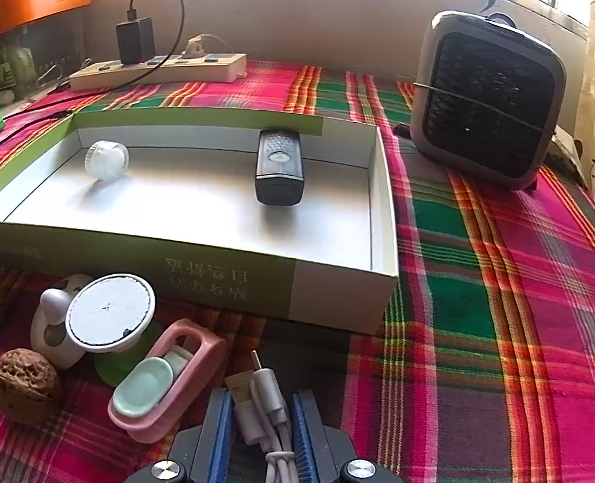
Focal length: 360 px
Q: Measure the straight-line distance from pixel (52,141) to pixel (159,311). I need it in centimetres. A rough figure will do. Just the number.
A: 19
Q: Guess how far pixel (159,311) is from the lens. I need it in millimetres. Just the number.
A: 147
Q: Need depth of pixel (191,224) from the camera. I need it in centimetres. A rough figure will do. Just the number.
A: 19
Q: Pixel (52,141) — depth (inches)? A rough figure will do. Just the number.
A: 9
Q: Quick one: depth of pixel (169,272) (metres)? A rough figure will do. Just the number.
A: 0.14
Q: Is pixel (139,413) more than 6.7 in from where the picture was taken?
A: nope
